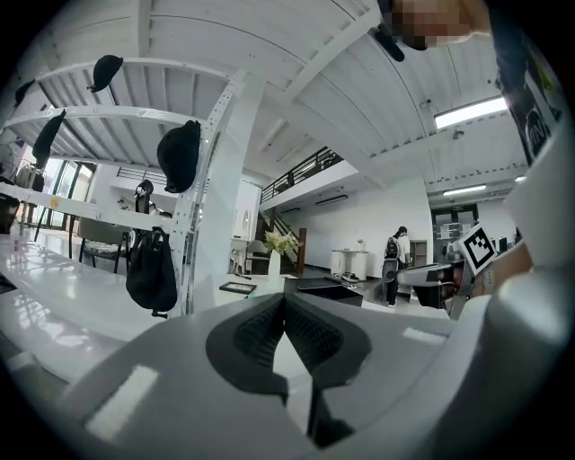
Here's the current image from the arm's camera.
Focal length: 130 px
[INFO] lens-to-point column 360, row 218 distance: 11.7 feet
[INFO] lens-to-point column 351, row 178 distance: 9.4 feet
[INFO] lens-to-point column 247, row 225 distance: 10.5 feet
[INFO] lens-to-point column 393, row 136 distance: 5.4 feet
[INFO] lens-to-point column 319, row 245 distance: 15.0 feet
[INFO] lens-to-point column 178, row 297 distance: 1.1 feet
